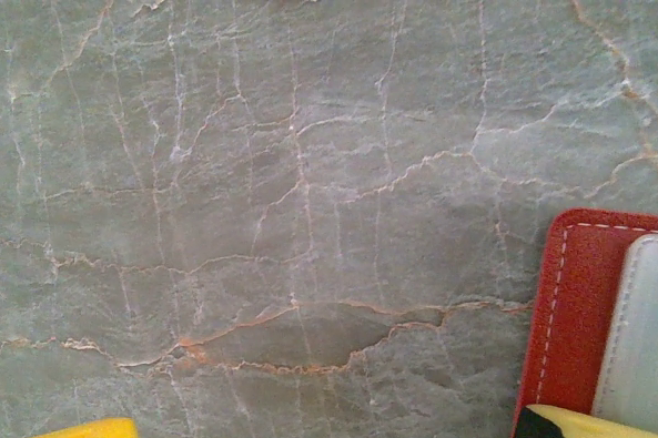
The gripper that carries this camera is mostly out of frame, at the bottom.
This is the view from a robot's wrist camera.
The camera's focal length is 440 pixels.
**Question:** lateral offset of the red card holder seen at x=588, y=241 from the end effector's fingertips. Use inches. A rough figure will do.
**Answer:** right 2

